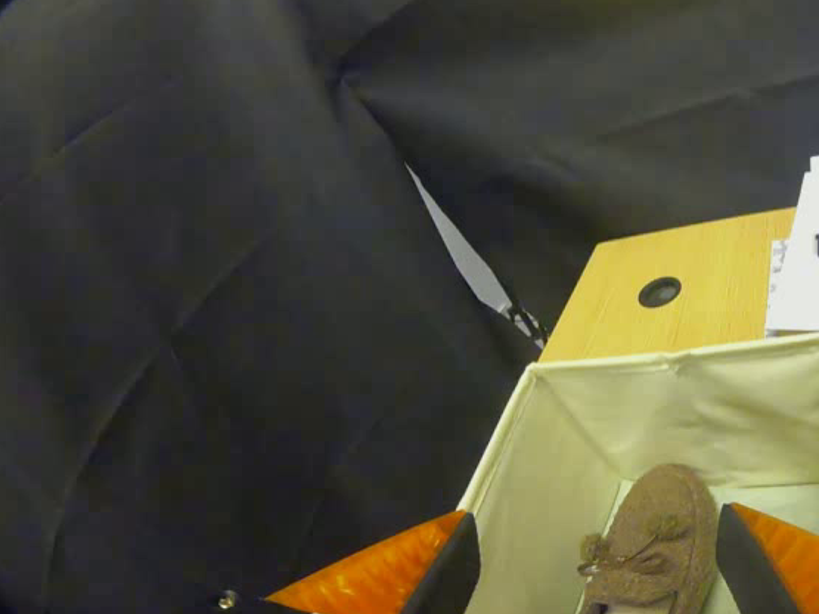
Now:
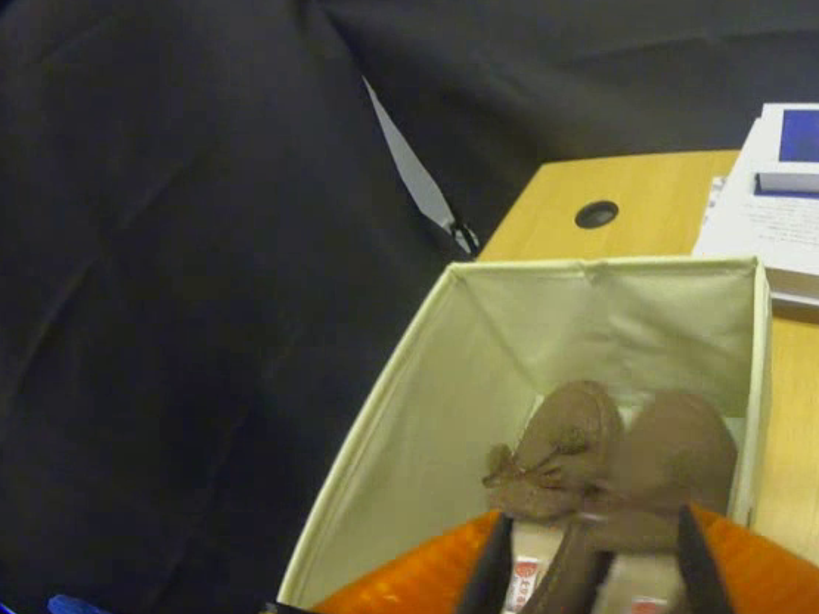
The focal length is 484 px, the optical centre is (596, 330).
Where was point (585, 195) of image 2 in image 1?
[645, 273]
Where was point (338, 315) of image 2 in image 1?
[408, 402]
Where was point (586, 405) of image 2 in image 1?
[677, 489]
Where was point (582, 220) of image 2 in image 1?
[645, 299]
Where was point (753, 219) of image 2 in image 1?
out of view
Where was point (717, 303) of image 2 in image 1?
[805, 380]
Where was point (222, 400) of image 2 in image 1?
[294, 490]
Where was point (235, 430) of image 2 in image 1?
[309, 518]
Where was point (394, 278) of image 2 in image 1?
[455, 363]
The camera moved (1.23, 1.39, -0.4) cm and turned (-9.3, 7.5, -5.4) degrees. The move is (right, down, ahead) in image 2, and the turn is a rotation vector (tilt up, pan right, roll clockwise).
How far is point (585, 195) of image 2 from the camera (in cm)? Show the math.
In image 1: (645, 273)
Lens distortion: too large to triangulate
Estimated depth ≈ 62.7 cm
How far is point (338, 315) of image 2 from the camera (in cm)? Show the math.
In image 1: (408, 402)
Lens distortion: too large to triangulate
Estimated depth ≈ 77.1 cm
